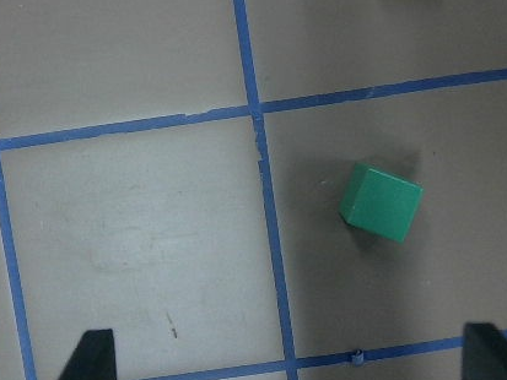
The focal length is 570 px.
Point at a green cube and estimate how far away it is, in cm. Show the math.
Position in the image: (379, 202)
Edge pixels: (346, 190), (413, 215)
Apparent span = sqrt((413 - 346)**2 + (215 - 190)**2) = 72 px
Real span ~ 5.7 cm
Distance = focal length * real span / apparent span = 570 * 5.7 / 72 = 45.1 cm
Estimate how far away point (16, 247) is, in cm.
52.5
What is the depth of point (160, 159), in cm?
51.5
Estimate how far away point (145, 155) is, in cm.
51.5
